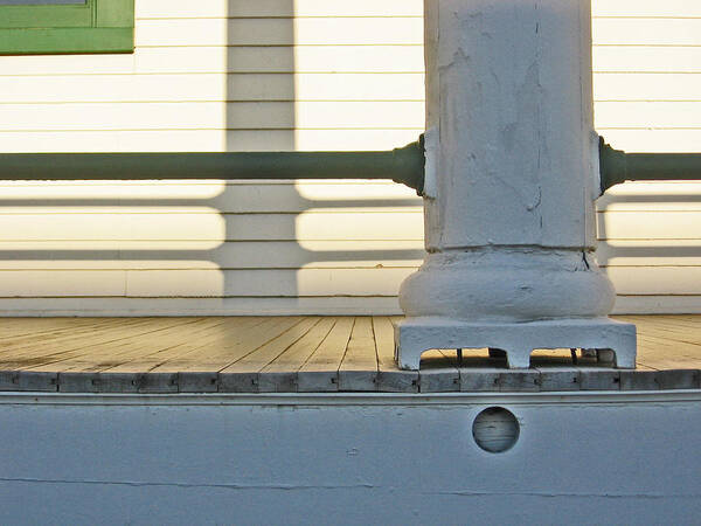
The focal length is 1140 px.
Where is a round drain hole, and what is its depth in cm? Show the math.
Position in the image: (495, 429)
Endpoints: (472, 429), (518, 430)
Apparent span = sqrt((518 - 472)^2 + (430 - 429)^2) = 46 px
Actual span ≈ 9.3 cm
Distance = focal length * actual span / apparent span = 1140 * 9.3 / 46 = 230.5 cm
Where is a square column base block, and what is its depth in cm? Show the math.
Position in the image: (513, 339)
Endpoints: (396, 337), (634, 339)
Apparent span = sqrt((634 - 396)^2 + (339 - 337)^2) = 238 px
Actual span ≈ 50.8 cm
Distance = focal length * actual span / apparent span = 1140 * 50.8 / 238 = 243.3 cm
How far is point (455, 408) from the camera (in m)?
2.302
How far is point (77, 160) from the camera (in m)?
2.761
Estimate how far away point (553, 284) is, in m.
2.449
